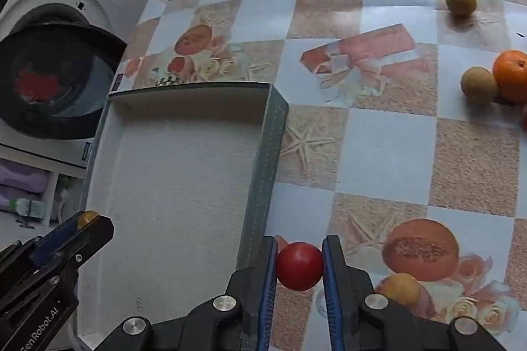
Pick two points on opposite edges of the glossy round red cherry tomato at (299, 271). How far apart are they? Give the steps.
True size ~ 1.9 cm
Edge pixels: (299, 241), (299, 291)
Size in the image = 291 - 241 = 50 px
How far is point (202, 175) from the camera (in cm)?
24.6
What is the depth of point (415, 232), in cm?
18.5
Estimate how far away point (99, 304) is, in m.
0.27
